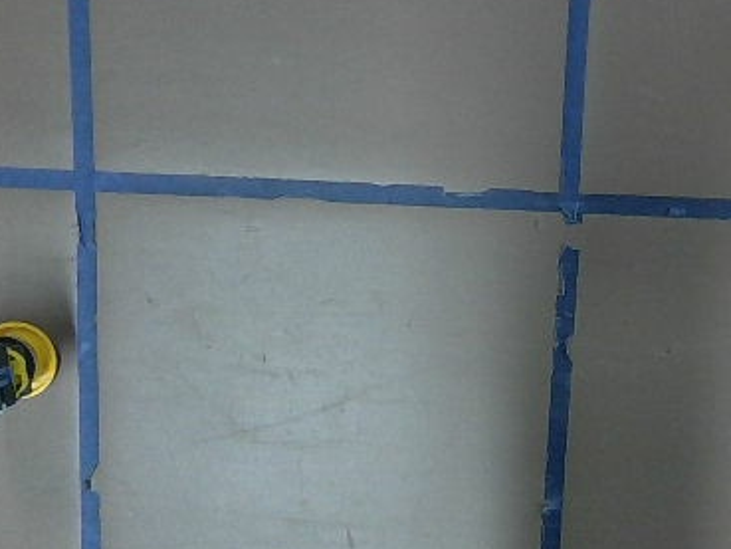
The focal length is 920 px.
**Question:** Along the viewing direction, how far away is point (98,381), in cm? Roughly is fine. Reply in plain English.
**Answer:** Maybe 48 cm.

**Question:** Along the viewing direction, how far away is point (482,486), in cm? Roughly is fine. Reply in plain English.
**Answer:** Maybe 47 cm.

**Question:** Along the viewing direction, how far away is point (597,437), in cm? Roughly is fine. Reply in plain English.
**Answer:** Maybe 46 cm.

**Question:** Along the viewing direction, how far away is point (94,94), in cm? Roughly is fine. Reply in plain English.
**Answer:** Maybe 47 cm.

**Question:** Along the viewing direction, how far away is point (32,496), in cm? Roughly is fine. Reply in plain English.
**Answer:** Maybe 50 cm.

